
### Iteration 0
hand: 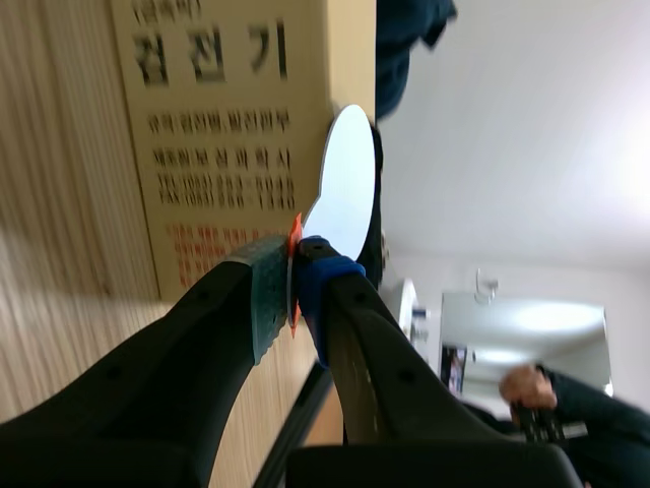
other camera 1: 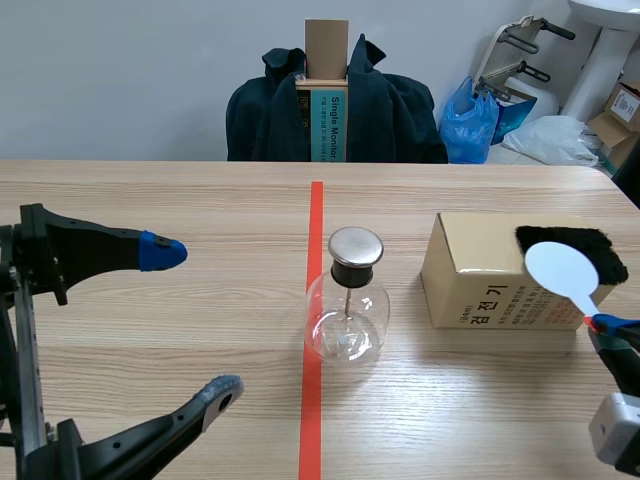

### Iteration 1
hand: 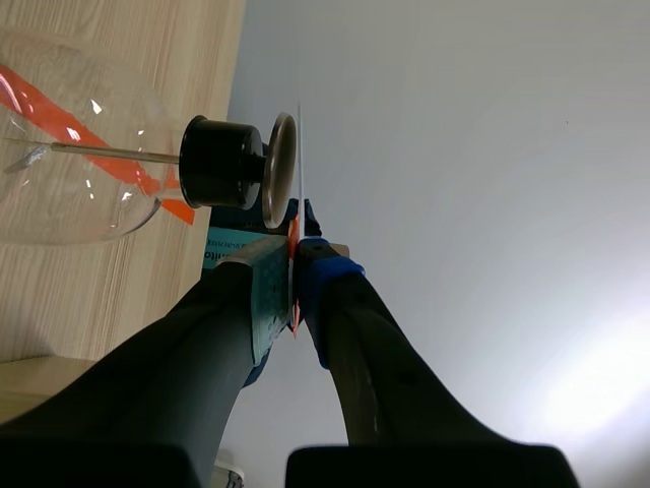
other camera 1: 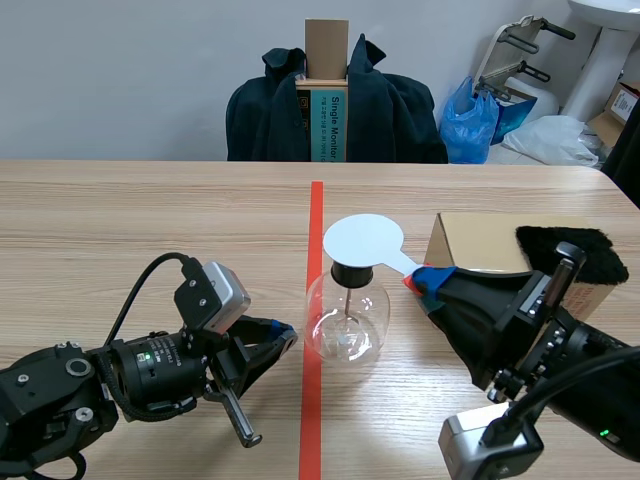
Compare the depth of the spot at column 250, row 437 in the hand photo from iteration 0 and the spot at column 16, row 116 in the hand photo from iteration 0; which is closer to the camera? The spot at column 16, row 116 in the hand photo from iteration 0
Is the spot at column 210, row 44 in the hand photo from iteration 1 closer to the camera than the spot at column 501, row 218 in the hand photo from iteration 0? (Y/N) Y
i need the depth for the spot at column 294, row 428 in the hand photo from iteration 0 47.0 cm
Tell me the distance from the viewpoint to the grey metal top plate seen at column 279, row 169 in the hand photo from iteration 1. 15.6 cm
